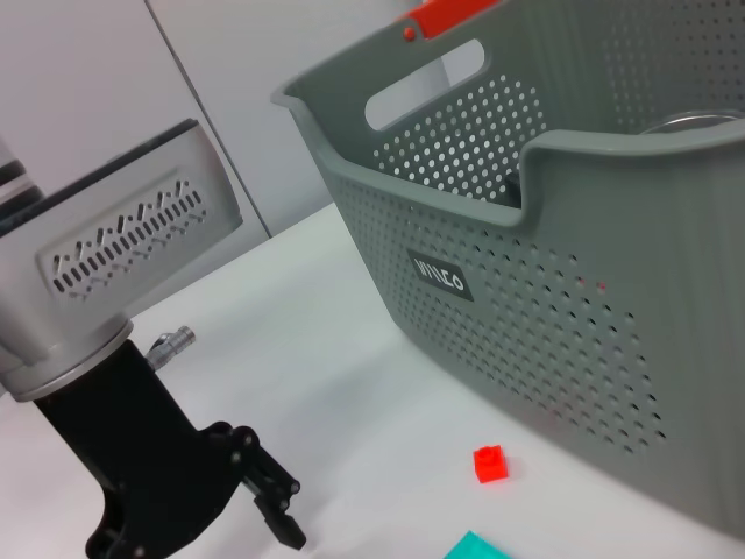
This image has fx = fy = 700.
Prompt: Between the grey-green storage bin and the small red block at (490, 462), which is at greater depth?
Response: The small red block.

